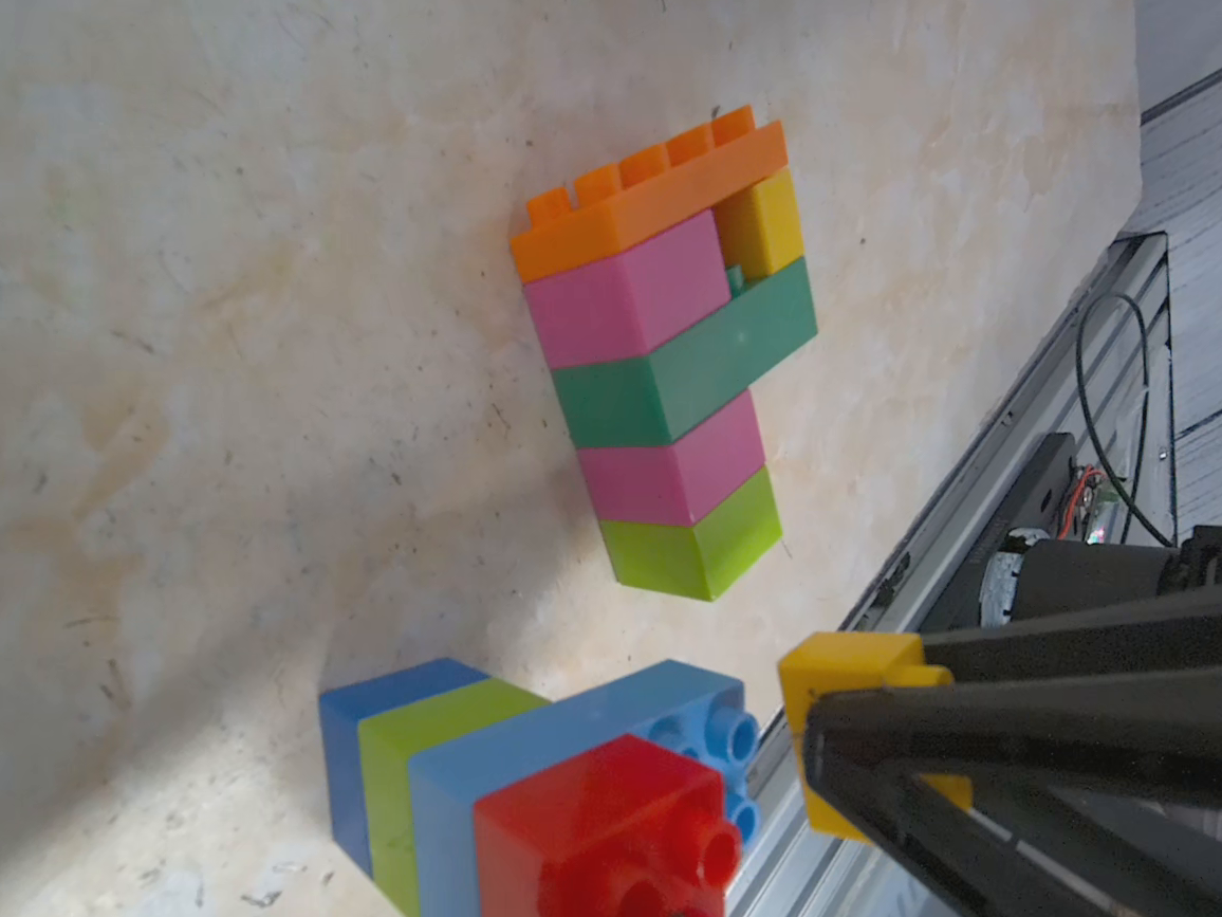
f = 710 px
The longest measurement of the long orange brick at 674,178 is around 7cm.
